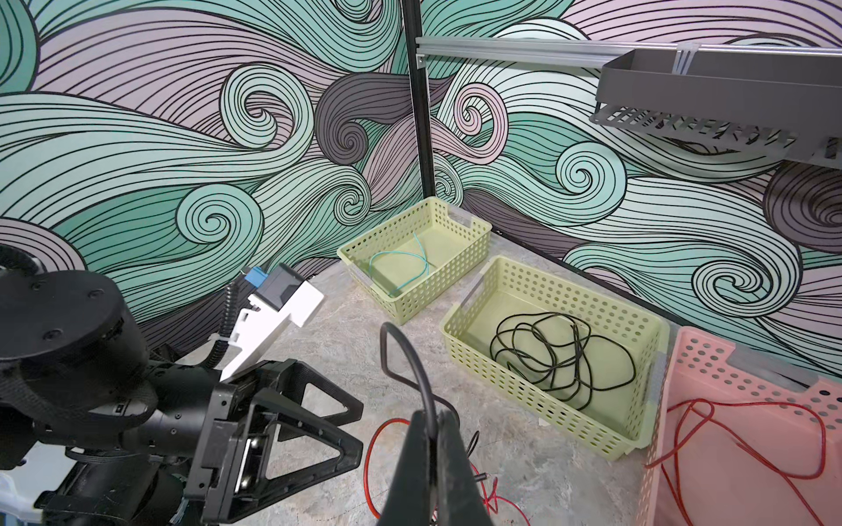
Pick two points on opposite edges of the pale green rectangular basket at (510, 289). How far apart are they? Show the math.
Actual size: about 21.9 cm
Edge pixels: (528, 409), (601, 294)
Size in pixels = sqrt((601 - 528)^2 + (409 - 294)^2) = 136 px
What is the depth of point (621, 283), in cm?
61.8
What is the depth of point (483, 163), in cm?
74.1
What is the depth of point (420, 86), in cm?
74.8
